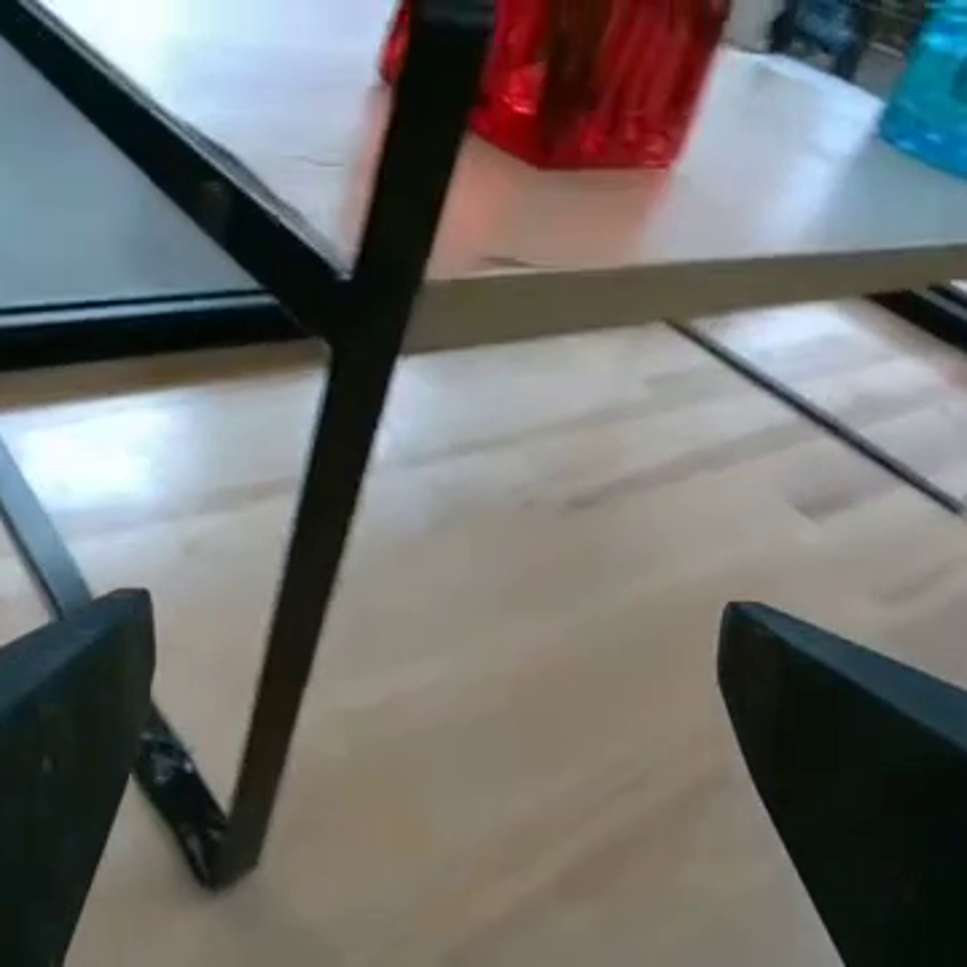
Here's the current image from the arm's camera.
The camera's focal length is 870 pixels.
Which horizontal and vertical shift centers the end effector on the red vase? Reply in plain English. The move is 0.033 meters right and 0.075 meters up.
